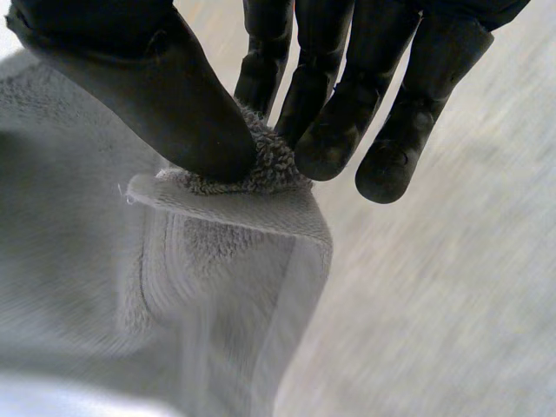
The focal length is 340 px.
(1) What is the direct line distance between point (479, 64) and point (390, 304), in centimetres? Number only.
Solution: 38.5
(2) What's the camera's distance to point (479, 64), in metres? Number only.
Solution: 0.510
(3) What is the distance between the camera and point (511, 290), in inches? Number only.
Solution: 17.8
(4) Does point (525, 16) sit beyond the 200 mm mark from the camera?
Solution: Yes
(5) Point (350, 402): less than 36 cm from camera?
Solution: No
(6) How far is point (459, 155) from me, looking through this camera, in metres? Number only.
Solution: 0.502
